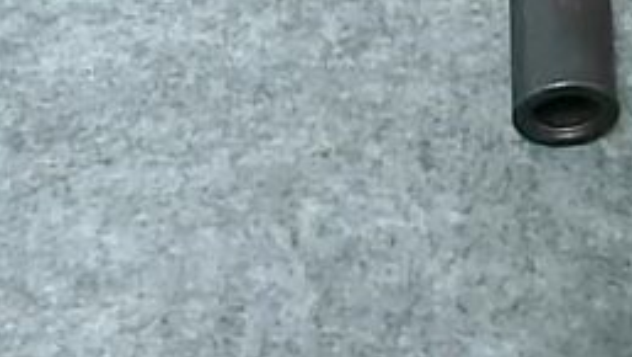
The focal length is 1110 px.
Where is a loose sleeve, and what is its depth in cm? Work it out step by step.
Location: (566, 35)
Edge pixels: (510, 40), (613, 35)
Apparent size = √((613 - 510)² + (40 - 35)²) = 103 px
Actual size ≈ 1.8 cm
Depth = focal length × actual size / apparent size = 1110 × 1.8 / 103 = 19.4 cm
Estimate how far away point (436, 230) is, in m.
0.19
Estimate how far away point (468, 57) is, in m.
0.21
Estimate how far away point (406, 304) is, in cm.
18.7
